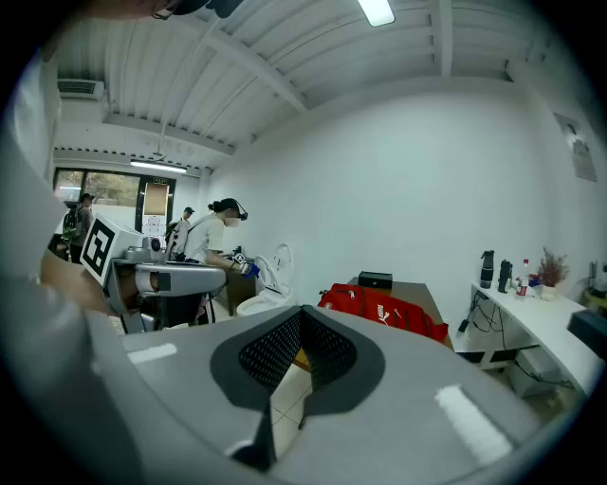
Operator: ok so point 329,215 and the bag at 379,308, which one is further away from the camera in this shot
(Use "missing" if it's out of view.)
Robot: point 329,215
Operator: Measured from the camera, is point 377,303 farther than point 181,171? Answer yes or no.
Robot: no
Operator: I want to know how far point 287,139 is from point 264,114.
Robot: 0.66 m
